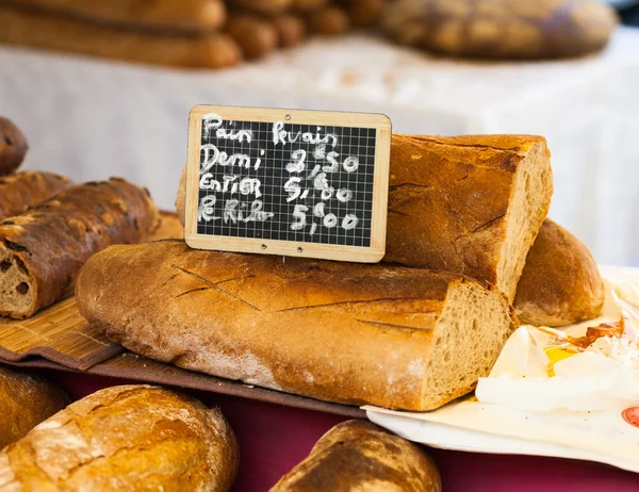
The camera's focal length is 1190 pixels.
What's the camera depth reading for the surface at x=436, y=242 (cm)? 82.4 cm.
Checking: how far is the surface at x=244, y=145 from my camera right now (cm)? 81.4 cm.
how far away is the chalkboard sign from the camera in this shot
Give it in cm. 80.8 cm.
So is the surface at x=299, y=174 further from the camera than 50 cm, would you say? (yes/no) Yes.
